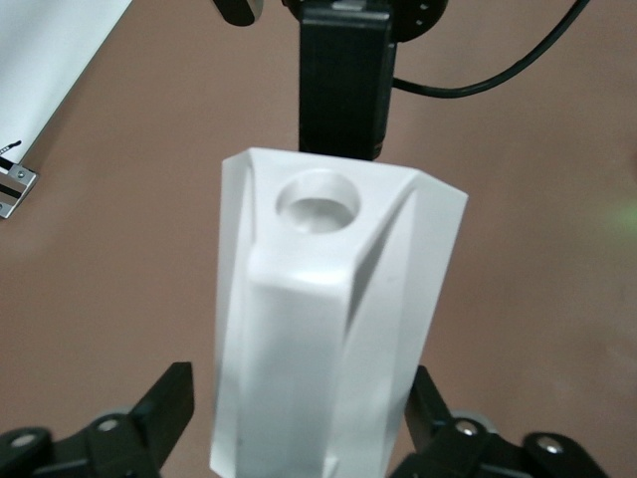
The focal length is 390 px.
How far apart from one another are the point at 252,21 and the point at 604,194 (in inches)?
26.87

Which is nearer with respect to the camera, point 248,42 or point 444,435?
point 444,435

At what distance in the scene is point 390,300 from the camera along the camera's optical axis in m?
0.110

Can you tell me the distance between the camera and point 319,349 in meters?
0.100

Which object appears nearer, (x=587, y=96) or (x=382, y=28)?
(x=382, y=28)

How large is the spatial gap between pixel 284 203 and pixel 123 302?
55.2cm

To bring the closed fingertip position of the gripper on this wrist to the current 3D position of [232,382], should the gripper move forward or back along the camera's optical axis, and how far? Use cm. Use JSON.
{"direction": "back", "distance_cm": 5.4}

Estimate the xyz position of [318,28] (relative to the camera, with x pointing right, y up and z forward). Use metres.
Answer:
(-0.001, 0.084, 0.150)

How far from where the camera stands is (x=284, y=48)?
2.184 ft

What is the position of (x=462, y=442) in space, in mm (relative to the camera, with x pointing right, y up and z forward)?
(37, -52, 99)

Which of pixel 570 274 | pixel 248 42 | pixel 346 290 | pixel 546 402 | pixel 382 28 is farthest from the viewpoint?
pixel 248 42

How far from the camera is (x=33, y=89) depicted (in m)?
0.611

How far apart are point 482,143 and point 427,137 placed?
0.095m

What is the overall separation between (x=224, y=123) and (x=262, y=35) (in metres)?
0.178

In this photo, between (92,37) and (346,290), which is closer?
(346,290)

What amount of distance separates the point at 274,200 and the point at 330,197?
0.018m

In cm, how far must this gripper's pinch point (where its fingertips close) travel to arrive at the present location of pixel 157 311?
47.4

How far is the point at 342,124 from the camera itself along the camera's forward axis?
17.2 centimetres

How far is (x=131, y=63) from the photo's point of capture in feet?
2.119

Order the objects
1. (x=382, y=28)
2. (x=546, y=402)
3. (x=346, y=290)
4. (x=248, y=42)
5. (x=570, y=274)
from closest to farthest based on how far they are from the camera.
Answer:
(x=346, y=290), (x=382, y=28), (x=546, y=402), (x=570, y=274), (x=248, y=42)

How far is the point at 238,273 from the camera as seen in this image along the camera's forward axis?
0.330 feet

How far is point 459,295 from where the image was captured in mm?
603

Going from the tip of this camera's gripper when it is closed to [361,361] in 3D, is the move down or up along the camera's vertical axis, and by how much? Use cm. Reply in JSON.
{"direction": "up", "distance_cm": 2.8}

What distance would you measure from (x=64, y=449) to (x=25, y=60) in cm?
72.9

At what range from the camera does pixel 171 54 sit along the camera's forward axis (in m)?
0.652

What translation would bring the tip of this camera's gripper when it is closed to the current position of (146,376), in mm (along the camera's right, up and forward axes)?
(-244, -132, 392)

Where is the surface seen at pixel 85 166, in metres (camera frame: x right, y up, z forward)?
(-0.377, 0.122, 0.609)
